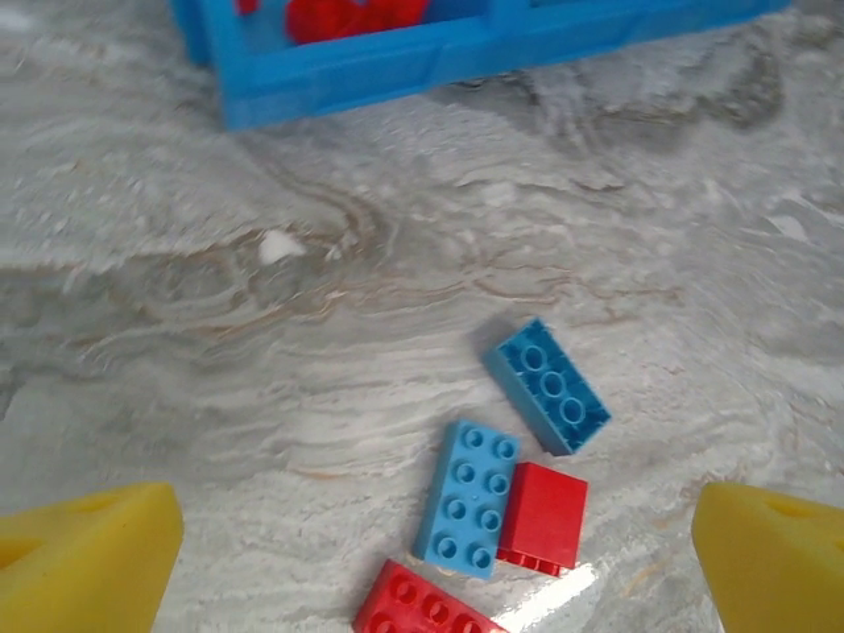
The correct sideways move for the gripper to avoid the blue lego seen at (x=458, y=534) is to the left.
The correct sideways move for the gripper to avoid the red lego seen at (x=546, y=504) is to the left.
